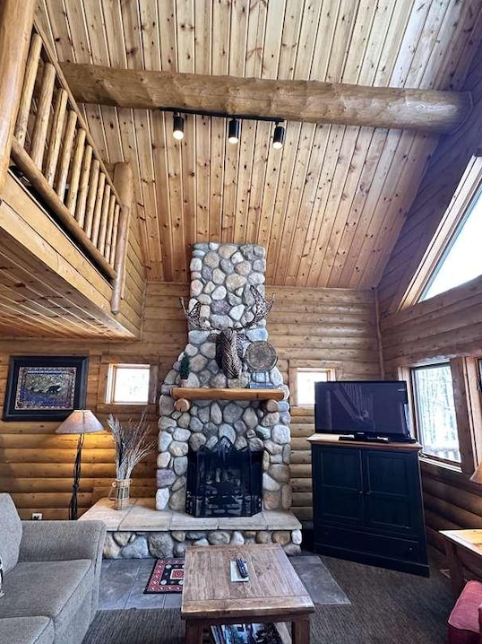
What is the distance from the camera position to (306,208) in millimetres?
4327

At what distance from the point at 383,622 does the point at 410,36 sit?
4818 millimetres

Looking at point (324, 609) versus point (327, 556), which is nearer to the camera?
point (324, 609)

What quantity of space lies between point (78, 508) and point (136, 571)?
166cm

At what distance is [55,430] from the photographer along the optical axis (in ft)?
14.2

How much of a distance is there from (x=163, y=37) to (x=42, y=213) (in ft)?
7.42

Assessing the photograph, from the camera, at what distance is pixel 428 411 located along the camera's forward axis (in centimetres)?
405

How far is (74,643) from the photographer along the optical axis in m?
1.86

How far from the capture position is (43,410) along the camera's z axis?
435 cm

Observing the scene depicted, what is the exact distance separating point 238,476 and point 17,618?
8.38 feet

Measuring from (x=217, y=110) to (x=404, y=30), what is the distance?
5.79 feet

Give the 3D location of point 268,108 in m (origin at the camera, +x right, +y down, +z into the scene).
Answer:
(0.26, -2.04, 3.38)

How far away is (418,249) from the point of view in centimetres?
411

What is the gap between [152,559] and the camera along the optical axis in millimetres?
3234

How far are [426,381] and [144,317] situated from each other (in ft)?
12.5

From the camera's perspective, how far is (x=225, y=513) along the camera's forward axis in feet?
11.7

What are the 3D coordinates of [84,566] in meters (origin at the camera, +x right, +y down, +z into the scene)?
(-1.05, 1.65, 2.11)

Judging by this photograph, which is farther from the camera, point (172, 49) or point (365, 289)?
point (365, 289)

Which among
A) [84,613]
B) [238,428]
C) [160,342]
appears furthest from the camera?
[160,342]

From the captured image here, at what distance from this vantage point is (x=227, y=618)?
1.62 meters

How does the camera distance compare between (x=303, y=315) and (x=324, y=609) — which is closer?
(x=324, y=609)

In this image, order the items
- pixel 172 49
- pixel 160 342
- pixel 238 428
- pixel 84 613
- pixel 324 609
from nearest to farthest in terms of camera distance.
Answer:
pixel 84 613
pixel 324 609
pixel 172 49
pixel 238 428
pixel 160 342

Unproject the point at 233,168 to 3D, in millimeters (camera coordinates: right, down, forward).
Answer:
(-95, -1747, 3965)
